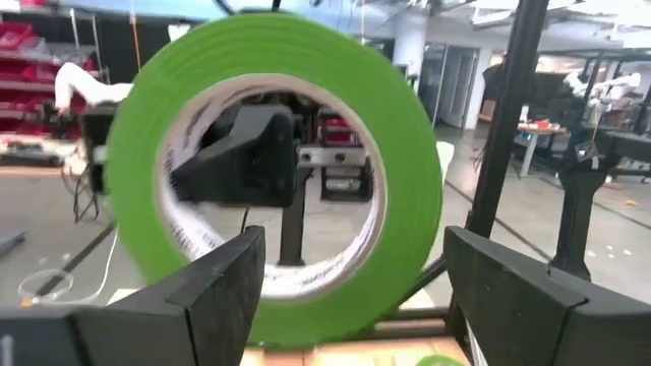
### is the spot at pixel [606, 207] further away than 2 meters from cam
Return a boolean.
True

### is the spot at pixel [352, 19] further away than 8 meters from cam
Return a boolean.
False

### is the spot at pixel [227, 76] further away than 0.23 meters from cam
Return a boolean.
False

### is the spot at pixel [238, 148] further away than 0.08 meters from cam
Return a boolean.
True

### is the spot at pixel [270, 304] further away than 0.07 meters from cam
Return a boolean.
True

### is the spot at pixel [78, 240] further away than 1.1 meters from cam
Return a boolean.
True

